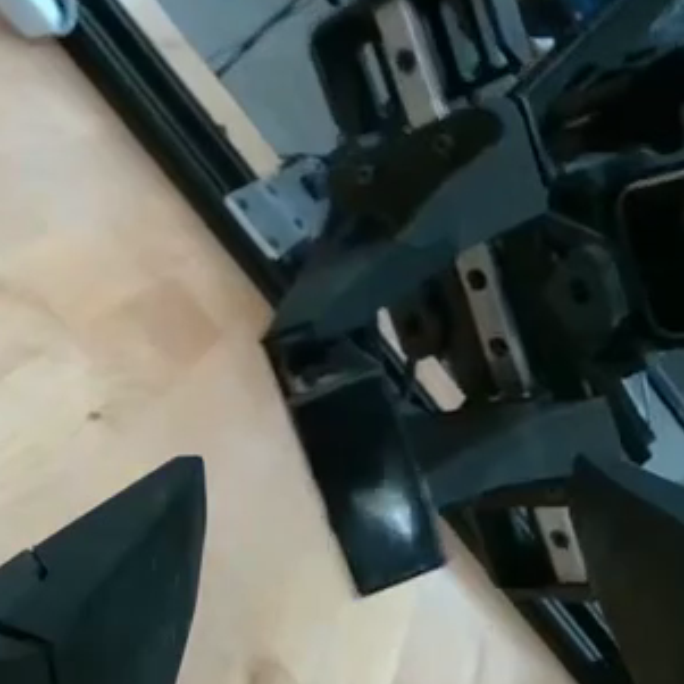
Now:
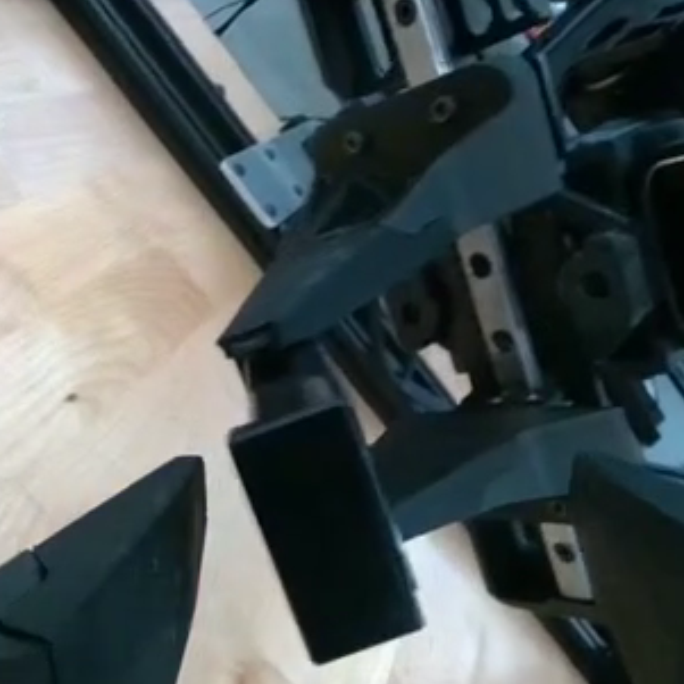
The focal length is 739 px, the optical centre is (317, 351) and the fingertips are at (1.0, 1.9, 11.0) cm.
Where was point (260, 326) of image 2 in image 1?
[298, 324]
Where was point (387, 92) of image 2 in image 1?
[387, 131]
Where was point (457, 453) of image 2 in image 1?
[464, 438]
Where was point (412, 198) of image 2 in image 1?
[419, 219]
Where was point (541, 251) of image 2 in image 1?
[530, 266]
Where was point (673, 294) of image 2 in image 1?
[647, 299]
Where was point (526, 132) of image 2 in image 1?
[515, 162]
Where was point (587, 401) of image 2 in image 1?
[576, 396]
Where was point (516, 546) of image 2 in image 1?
[516, 537]
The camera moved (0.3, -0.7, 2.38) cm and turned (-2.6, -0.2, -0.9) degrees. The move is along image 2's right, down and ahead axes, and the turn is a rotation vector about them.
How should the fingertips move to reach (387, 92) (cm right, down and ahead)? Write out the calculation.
Same point in image 1: (387, 131)
Lens distortion: small
Without the rotation = (387, 131) rotated by (2.6, 0.2, 0.9) degrees = (394, 95)
Parallax in x = 394 − 387 = 7 px, too small to triangulate
Estimated depth ≈ 19.1 cm
Right of the camera = (x − centre x) × depth / focal length = (387 − 317) × 19.1 / 739 = 1.8 cm
Down from the camera = (y − centre y) × depth / focal length = (92 − 351) × 19.1 / 739 = -6.7 cm
Offset = (right, down, depth) − fingertips = (1.8, -6.7, 19.1) − (1.0, 1.9, 11.0) = (0.8, -8.6, 8.1) cm
Would the fingertips close on that exact spot? no
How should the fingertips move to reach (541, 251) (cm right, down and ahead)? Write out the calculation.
Same point in image 1: (530, 266)
Lens distortion: small, but there's too little parallax to triangulate reliably
Estimated depth ≈ 17.7 cm
Right of the camera = (x − centre x) × depth / focal length = (541 − 317) × 17.7 / 739 = 5.4 cm
Down from the camera = (y − centre y) × depth / focal length = (251 − 351) × 17.7 / 739 = -2.4 cm
Offset = (right, down, depth) − fingertips = (5.4, -2.4, 17.7) − (1.0, 1.9, 11.0) = (4.4, -4.3, 6.7) cm
Would the fingertips close on that exact spot? no
